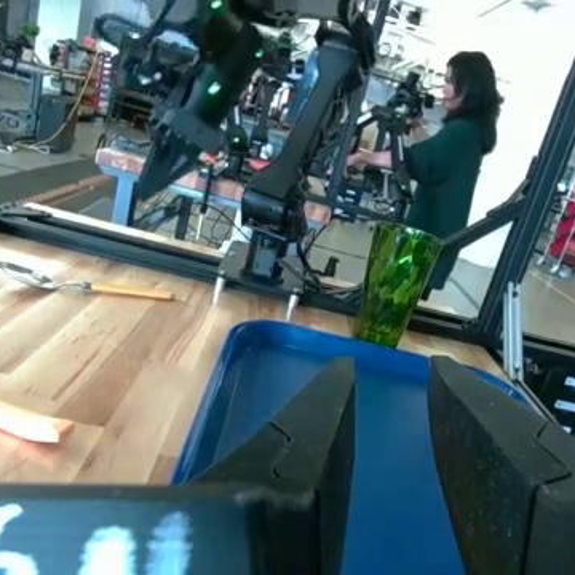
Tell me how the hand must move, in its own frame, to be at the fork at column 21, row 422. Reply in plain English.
Approximately 239 millimeters to the left, 152 millimeters down and 207 millimeters forward.
